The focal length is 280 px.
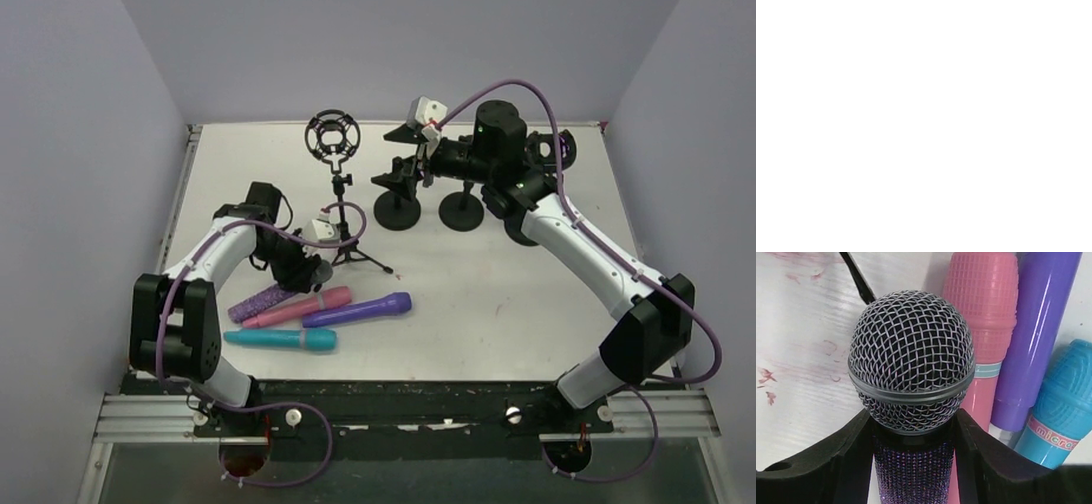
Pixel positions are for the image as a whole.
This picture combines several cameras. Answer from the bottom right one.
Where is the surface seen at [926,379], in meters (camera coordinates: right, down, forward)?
(0.001, 0.001, 0.097)

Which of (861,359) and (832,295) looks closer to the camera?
(861,359)

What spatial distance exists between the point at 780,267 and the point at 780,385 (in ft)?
0.25

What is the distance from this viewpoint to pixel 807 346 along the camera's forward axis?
18.5cm

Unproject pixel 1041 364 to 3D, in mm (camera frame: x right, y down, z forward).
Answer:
(74, -9, 175)

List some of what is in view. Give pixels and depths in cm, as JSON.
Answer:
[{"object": "microphone", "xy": [910, 370], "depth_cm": 9.6}]

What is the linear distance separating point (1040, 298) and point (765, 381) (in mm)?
182

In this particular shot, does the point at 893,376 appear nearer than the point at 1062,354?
Yes

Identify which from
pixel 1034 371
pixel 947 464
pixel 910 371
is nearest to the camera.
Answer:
pixel 910 371

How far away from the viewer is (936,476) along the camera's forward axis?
0.445 feet

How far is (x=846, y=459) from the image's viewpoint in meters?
0.09

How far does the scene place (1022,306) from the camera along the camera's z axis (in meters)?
0.17

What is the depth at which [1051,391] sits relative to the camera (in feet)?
0.60

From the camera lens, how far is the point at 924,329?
98 mm

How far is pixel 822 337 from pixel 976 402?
0.354ft

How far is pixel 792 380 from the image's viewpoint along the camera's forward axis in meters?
0.19

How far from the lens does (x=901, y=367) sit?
0.316 ft

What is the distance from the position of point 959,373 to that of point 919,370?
16 mm
